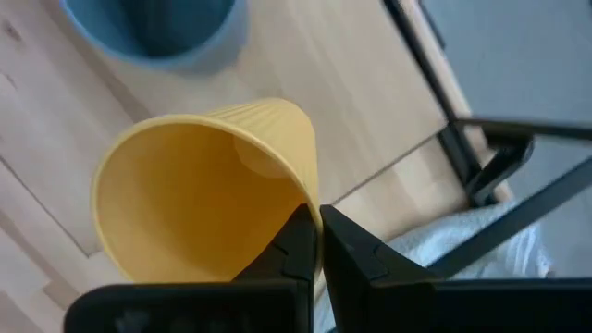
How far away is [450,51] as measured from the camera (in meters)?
1.090

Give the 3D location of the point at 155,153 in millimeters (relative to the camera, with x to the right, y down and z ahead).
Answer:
(-56, -5, 120)

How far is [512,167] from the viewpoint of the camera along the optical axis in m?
0.276

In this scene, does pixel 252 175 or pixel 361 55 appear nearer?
pixel 252 175

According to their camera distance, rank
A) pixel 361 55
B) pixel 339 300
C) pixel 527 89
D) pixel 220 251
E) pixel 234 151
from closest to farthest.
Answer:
1. pixel 339 300
2. pixel 220 251
3. pixel 234 151
4. pixel 361 55
5. pixel 527 89

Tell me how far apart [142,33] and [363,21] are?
0.560 feet

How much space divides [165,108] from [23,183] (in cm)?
17.1

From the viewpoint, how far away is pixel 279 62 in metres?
0.237

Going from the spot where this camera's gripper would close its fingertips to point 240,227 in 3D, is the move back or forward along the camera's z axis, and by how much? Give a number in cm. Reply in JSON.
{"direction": "forward", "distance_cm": 4.6}

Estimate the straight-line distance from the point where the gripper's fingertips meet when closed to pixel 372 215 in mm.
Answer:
222

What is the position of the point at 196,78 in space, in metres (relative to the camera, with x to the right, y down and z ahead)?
(-0.077, -0.068, 0.234)

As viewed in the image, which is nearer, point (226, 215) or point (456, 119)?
point (226, 215)

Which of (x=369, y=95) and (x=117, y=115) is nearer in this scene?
(x=369, y=95)

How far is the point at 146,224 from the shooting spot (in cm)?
12.1

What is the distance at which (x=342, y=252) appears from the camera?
0.078 metres

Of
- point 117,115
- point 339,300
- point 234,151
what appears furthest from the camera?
point 117,115

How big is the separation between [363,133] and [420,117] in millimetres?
50

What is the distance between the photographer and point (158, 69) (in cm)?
23.0

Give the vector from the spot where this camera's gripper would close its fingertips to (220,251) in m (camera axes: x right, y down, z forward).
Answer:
(-0.045, 0.021, 0.029)

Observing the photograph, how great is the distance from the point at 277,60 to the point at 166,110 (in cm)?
9.6

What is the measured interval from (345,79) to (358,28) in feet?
0.132

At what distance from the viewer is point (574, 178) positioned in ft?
0.409

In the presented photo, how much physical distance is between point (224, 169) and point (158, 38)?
0.433 feet

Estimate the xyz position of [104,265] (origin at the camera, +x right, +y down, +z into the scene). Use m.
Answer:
(-0.193, 0.101, 0.302)

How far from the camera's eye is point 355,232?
0.083m

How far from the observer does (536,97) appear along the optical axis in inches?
45.67

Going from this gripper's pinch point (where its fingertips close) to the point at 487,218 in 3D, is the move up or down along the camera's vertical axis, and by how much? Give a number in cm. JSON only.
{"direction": "down", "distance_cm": 3.3}
